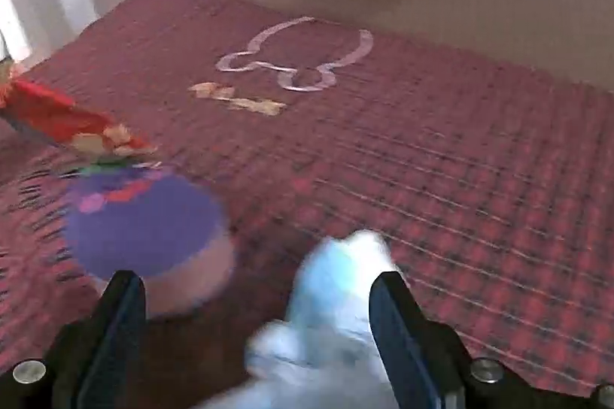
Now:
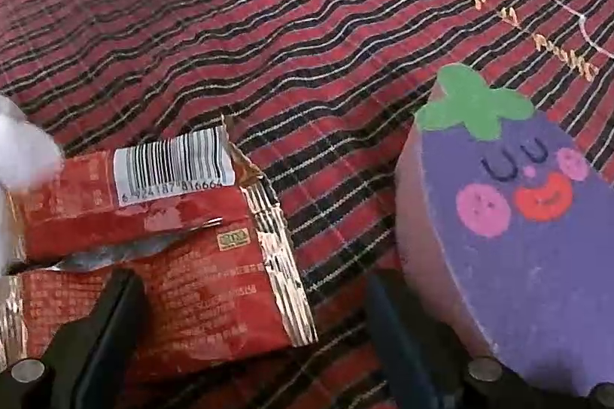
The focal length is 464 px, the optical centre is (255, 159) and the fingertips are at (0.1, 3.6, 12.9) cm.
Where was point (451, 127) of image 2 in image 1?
[92, 173]
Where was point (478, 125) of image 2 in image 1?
[108, 170]
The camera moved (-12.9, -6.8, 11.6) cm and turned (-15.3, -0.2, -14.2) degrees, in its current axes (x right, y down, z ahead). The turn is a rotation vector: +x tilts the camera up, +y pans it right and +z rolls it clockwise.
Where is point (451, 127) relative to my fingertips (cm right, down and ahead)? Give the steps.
Match in image 1: (92, 173)
Lens distortion: too large to triangulate
Estimated depth ≈ 11.4 cm
Right of the camera ≈ 5.1 cm
Down from the camera ≈ -0.9 cm
From the fingertips = (right, down, depth) - fingertips = (5.1, -0.9, 11.4) - (0.1, 3.6, 12.9) = (5.0, -4.5, -1.5) cm
If I closed now, would that point be between the fingertips? no
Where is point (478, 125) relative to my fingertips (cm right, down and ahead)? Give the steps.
Match in image 1: (108, 170)
Lens distortion: too large to triangulate
Estimated depth ≈ 11.4 cm
Right of the camera ≈ 6.0 cm
Down from the camera ≈ -0.9 cm
From the fingertips = (right, down, depth) - fingertips = (6.0, -0.9, 11.4) - (0.1, 3.6, 12.9) = (5.9, -4.5, -1.5) cm
If I closed now, would that point be between the fingertips? no
